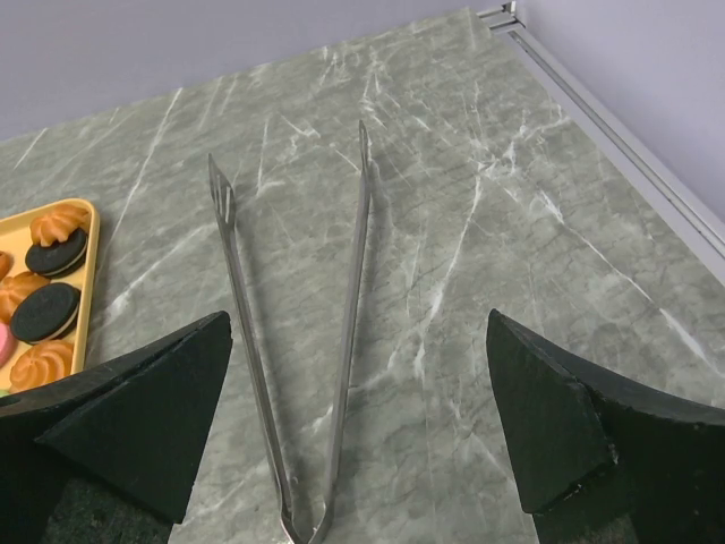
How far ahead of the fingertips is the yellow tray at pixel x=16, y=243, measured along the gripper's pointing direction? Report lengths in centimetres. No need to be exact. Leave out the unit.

16

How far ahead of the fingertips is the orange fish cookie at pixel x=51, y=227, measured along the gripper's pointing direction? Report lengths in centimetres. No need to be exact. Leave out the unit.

15

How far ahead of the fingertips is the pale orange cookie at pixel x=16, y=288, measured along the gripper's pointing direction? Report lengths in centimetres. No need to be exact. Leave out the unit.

11

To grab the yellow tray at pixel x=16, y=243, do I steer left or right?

left

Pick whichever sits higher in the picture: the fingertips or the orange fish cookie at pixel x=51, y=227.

the orange fish cookie at pixel x=51, y=227

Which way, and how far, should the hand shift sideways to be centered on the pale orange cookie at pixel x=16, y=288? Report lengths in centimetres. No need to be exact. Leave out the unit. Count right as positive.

-25

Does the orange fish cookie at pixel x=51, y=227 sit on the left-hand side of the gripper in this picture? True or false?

true

